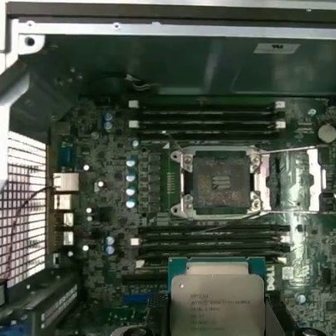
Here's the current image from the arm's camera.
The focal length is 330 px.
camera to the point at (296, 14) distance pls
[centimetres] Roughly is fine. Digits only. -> 20
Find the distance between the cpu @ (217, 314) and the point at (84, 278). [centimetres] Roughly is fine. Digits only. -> 22
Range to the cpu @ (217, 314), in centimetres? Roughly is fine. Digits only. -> 15
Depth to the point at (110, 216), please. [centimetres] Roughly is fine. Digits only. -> 34
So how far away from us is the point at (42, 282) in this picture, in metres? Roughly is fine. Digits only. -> 0.28
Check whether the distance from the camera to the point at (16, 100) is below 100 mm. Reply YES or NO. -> NO
